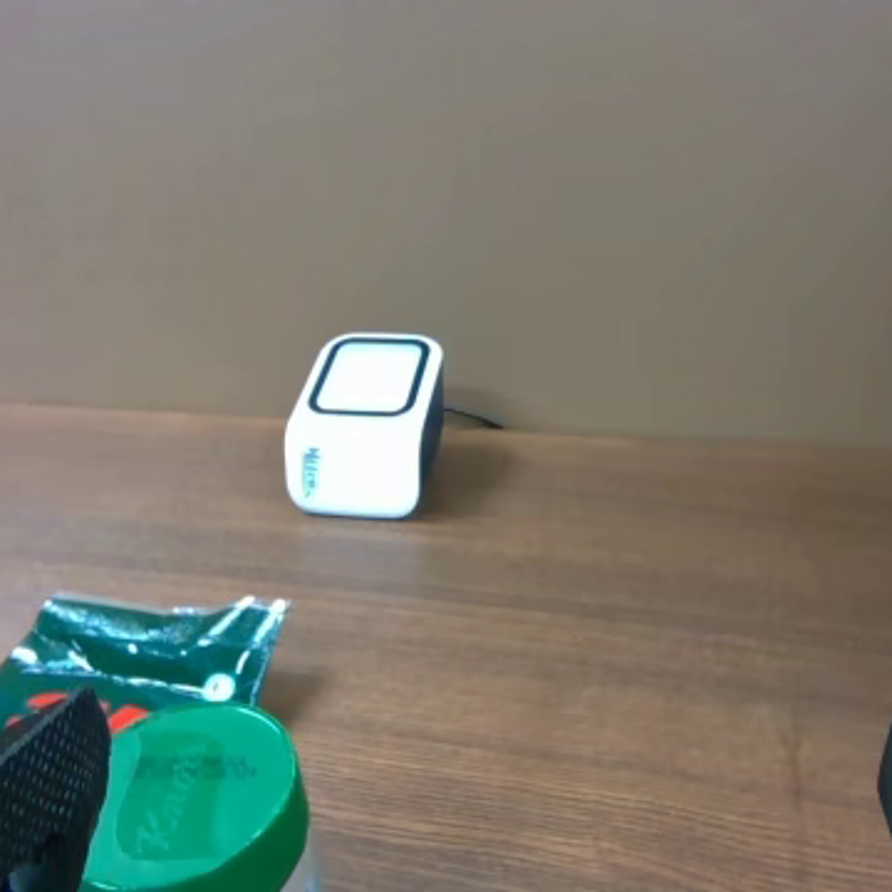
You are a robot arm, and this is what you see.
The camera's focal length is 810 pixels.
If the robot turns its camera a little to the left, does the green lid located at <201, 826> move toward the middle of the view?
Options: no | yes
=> yes
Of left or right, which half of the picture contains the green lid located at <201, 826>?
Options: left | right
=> left
